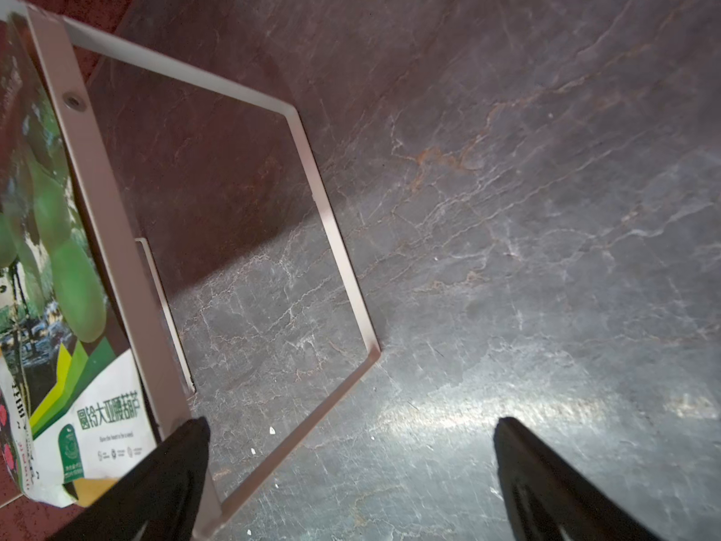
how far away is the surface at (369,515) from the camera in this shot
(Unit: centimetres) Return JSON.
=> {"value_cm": 28}
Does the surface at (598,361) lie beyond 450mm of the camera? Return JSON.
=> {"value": false}
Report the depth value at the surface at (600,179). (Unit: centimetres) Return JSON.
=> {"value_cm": 17}
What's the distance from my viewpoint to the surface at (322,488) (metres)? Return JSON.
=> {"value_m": 0.31}
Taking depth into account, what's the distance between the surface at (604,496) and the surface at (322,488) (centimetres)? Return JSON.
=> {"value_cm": 31}
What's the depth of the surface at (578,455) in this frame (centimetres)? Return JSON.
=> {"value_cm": 20}
